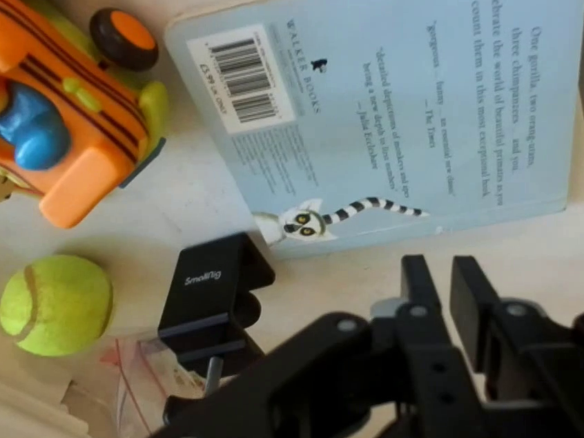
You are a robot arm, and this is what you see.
<question>Is the black clamp @ (x=209, y=282) small enough across to fit a 1 in opening?</question>
<answer>no</answer>
<question>Compute the real length of the black clamp @ (x=209, y=282). A rough figure will do.</question>
<answer>~4 in</answer>
<question>Out of the orange toy @ (x=38, y=104) and the black clamp @ (x=209, y=282), which is closer in?</question>
<answer>the orange toy</answer>
<question>Along the viewing direction, how far away is the tennis ball @ (x=56, y=305)? A rough figure will do.</question>
<answer>~12 in</answer>
